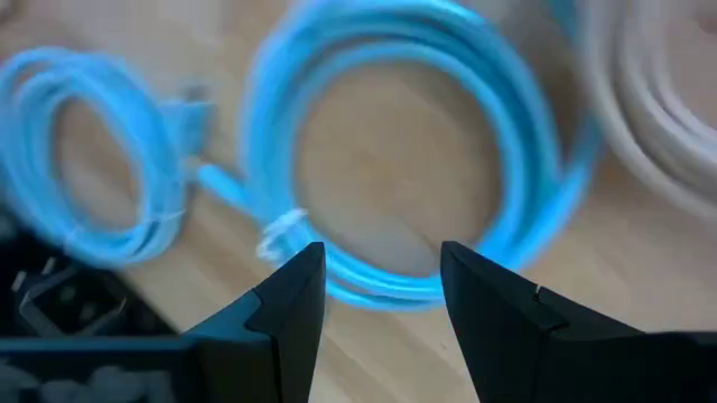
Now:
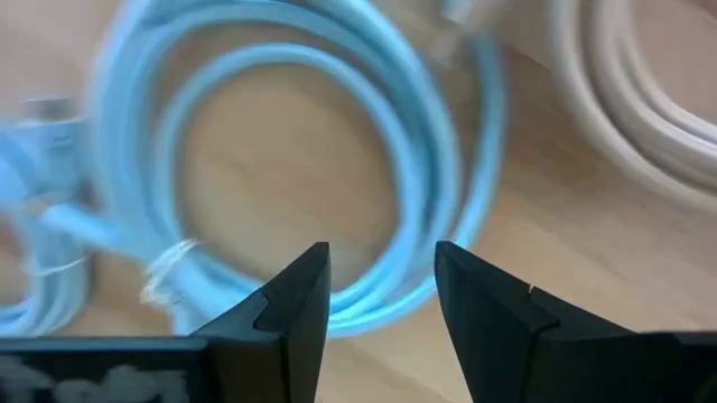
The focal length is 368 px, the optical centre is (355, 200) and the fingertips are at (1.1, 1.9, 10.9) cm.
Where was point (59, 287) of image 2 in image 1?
[158, 228]
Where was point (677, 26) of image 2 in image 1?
out of view
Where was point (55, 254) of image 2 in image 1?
[163, 202]
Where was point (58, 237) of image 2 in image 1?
[175, 190]
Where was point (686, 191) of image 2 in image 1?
[689, 199]
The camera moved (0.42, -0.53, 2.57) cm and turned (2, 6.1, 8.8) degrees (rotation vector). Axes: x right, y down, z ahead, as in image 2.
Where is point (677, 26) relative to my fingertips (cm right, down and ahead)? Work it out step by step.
Match in image 1: out of view, so can't triangulate
Estimated depth ≈ 10.2 cm
Right of the camera = (x − centre x) × depth / focal length = (677 − 355) × 10.2 / 368 = 8.9 cm
Down from the camera = (y − centre y) × depth / focal length = (26 − 200) × 10.2 / 368 = -4.8 cm
From the fingertips = (right, down, depth) − fingertips = (8.9, -4.8, 10.2) − (1.1, 1.9, 10.9) = (7.8, -6.7, -0.7) cm
Would the fingertips close on that exact spot? no
